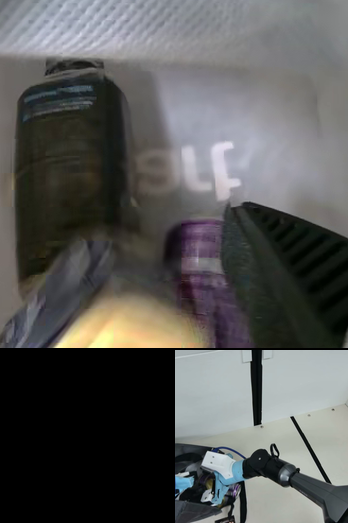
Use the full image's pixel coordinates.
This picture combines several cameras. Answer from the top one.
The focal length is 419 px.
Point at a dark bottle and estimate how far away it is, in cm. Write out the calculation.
Location: (71, 169)
Edges: (13, 171), (128, 166)
Span in the image = sqrt((128 - 13)^2 + (171 - 166)^2) = 115 px
Real span ≈ 6.2 cm
Distance = focal length * real span / span in the image = 419 * 6.2 / 115 = 22.6 cm
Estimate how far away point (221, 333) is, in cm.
16.7
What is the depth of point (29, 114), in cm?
23.2
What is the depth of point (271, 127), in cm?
27.2
